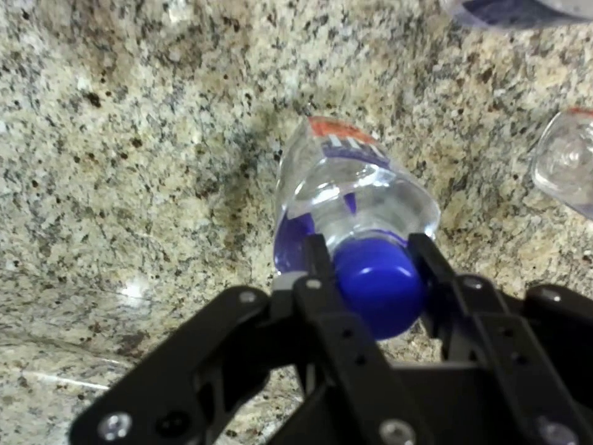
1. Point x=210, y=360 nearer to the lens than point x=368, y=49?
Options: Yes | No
Yes
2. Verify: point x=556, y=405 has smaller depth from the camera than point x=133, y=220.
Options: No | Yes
Yes
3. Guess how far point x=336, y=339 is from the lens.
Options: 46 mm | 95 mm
95 mm
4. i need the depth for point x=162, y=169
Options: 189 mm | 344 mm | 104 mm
344 mm
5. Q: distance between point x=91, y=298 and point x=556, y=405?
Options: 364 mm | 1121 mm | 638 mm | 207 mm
364 mm
